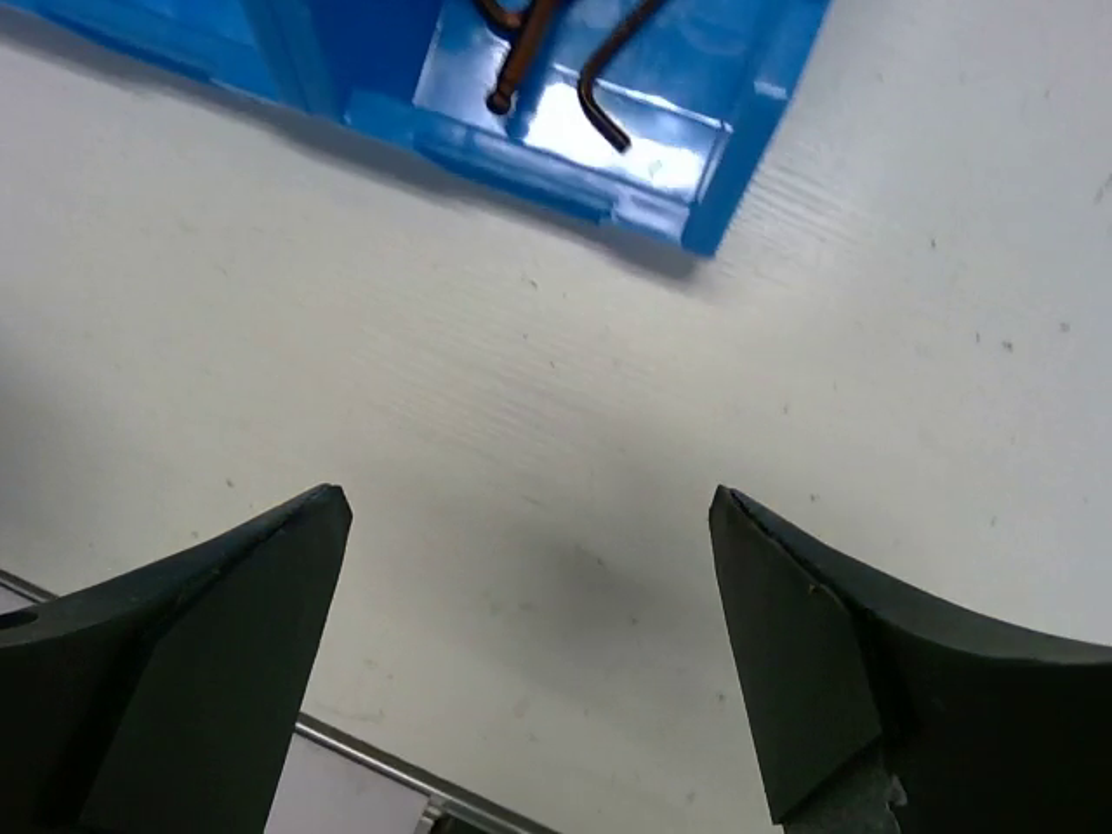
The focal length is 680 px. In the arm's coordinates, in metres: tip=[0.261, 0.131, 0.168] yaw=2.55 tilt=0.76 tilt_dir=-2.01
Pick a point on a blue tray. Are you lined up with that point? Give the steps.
Blue tray: pixel (400, 70)
Where the gripper would land if lowered straight down: (592, 416)
Error right in the image ≈ -0.073 m
Error up in the image ≈ 0.136 m
Image right, in the arm's axes = (cos(yaw), sin(yaw)) = (cos(2.55), sin(2.55)) = (-0.830, 0.558)
Image up, in the arm's axes = (-sin(yaw), cos(yaw)) = (-0.558, -0.830)
Move = error right × image right + error up × image up = -0.073 × (-0.830, 0.558) + 0.136 × (-0.558, -0.830) = (-0.015, -0.154) m
Goal = tip + move = (0.261, 0.131) + (-0.015, -0.154) = (0.246, -0.023) m
Distance to move = √((-0.015)² + (-0.154)²) = 0.155 m
Lined up (within 0.02 m)? 0.155 ≥ 0.02, so no
